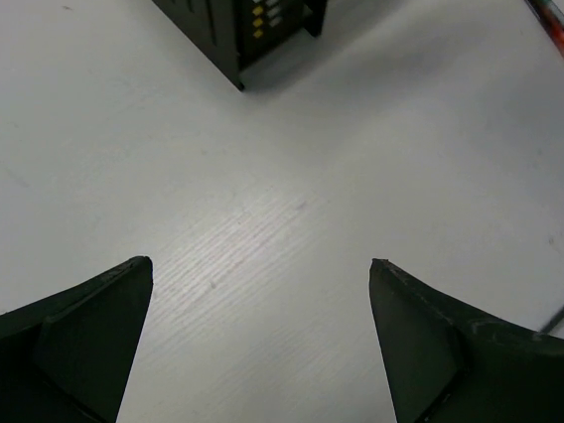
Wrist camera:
the spot at pixel (359, 142) distance from viewpoint (metres) ... 0.37
camera-to-spot at pixel (455, 232) distance (metres) ... 0.35
the spot at pixel (482, 188) depth estimate (metres) ... 0.36
depth reading for the spot at pixel (479, 50) (metres) ... 0.41
depth at the spot at pixel (373, 223) (metres) ... 0.35
distance between the spot at pixel (262, 119) and the spot at pixel (455, 232) (metres) ... 0.20
